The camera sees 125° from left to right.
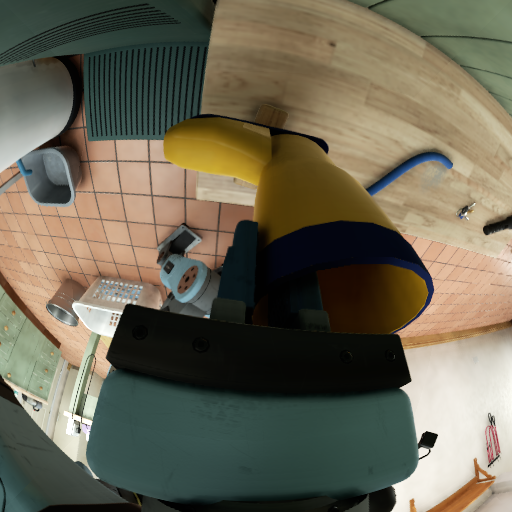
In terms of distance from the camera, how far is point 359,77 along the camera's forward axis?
0.265 m

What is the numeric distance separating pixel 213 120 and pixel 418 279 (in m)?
0.243

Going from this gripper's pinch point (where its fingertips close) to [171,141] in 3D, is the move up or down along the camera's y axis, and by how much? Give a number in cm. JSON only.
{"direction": "up", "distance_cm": 12.4}

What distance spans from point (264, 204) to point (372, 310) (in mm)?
99

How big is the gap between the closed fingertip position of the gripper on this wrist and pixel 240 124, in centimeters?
17.5

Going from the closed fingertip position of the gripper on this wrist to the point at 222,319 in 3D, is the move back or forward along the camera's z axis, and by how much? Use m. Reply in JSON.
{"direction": "back", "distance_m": 0.059}

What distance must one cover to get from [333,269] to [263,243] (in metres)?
0.088

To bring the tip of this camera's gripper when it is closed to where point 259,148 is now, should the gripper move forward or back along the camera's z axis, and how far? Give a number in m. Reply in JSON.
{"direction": "forward", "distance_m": 0.073}

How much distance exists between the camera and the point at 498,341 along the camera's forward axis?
83.32 inches

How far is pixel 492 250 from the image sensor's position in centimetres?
52.5

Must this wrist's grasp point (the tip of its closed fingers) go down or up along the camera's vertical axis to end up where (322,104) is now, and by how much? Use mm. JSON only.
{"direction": "up", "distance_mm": 233}

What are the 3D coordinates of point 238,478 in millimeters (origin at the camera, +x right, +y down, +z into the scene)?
(-4, 49, 35)

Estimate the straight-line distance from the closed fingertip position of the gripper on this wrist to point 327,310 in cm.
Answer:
6.4

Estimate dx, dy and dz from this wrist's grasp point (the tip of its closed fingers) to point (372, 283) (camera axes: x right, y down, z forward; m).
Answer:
(0.078, 0.022, 0.020)

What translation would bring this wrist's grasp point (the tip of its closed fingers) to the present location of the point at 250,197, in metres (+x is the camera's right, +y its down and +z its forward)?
(-0.015, -0.105, 0.293)

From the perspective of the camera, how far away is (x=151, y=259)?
1189 millimetres

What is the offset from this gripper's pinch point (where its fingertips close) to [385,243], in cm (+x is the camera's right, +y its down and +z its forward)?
(4.7, -0.2, -4.7)

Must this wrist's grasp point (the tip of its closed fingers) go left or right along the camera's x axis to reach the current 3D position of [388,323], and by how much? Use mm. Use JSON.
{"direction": "right", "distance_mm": 79}

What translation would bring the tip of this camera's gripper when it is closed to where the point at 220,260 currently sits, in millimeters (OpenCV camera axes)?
(-187, 26, 1069)

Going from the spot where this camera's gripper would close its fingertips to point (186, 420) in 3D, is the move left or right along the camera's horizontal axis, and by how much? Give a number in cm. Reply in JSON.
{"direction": "left", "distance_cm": 2.1}
